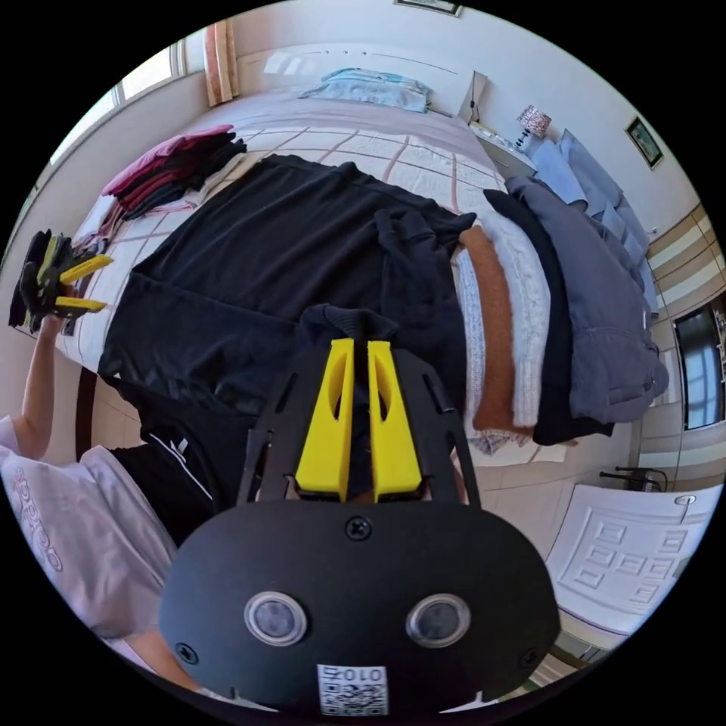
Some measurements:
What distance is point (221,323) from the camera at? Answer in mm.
Roughly 350 mm from the viewpoint.

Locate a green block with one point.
I don't see any green block in this image.

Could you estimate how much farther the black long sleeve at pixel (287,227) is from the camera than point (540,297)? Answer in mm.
Something like 204 mm.

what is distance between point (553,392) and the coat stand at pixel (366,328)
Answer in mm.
I don't see a coat stand.

